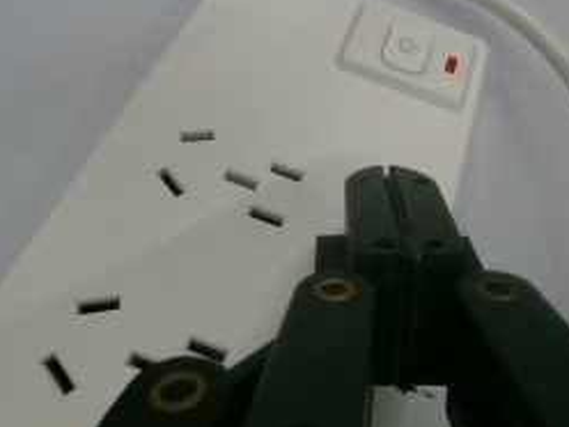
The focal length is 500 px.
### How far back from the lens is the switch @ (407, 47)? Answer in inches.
5.7in

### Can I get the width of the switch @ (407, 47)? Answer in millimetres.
12mm

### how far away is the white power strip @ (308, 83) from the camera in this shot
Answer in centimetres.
13.4cm

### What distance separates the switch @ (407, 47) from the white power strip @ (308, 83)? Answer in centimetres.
3.3cm

